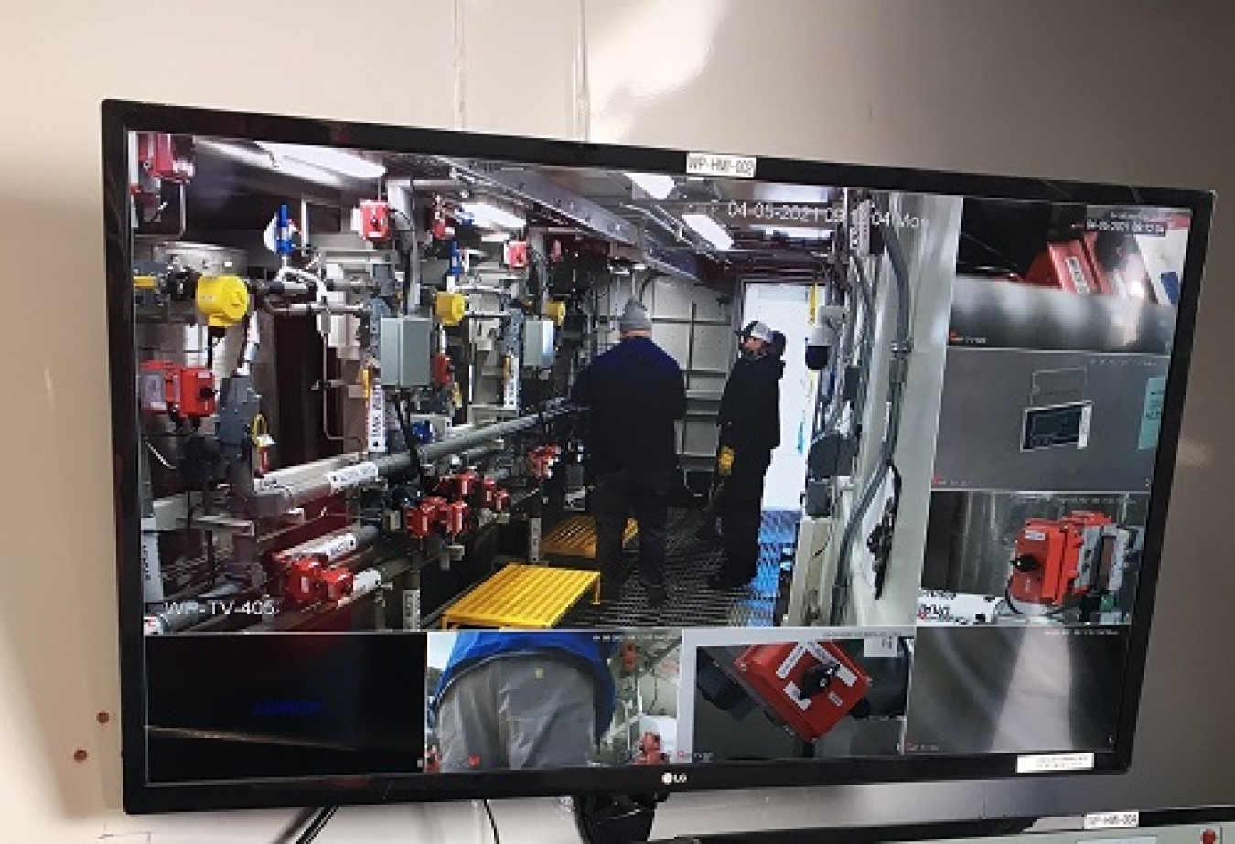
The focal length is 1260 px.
object length the flat screen television at (621, 464): 930 mm
the flat screen television at (621, 464) depth estimate: 1115 mm
